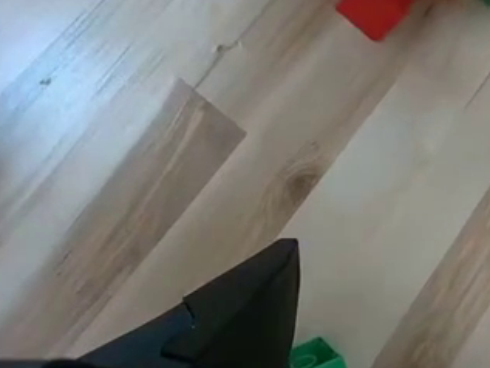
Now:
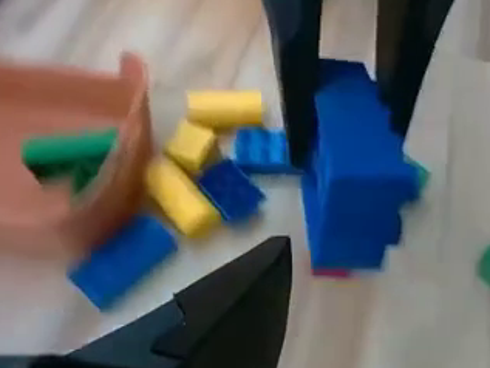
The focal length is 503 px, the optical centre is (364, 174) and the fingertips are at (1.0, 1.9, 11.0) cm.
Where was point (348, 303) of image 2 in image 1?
[362, 69]
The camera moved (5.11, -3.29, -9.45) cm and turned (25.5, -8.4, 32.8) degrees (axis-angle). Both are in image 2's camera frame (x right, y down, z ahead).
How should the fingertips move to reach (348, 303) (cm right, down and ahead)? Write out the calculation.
Same point in image 1: (362, 69)
Lens distortion: small
With the camera's turn undone = (362, 69) rotated by (-25.5, 8.4, -32.8) degrees = (440, 282)
Parallax in x = 440 - 348 = 92 px
Pixels from centre = 440 - 364 = 76 px
Depth = (focal length * move right - pixels from centre * move ahead) / parallax = (503 * 5.11 - 76 * (-9.45)) / 92 = (2570.33 - (-718.2)) / 92 = 3288.53 / 92 = 35.7 cm
Right of the camera = (x - centre x) * depth / focal length = (348 - 364) * 35.7 / 503 = -1.1 cm
Down from the camera = (y - centre y) * depth / focal length = (303 - 174) * 35.7 / 503 = 9.2 cm
Offset = (right, down, depth) - fingertips = (-1.1, 9.2, 35.7) - (1.0, 1.9, 11.0) = (-2.1, 7.3, 24.7) cm
Between the fingers? no
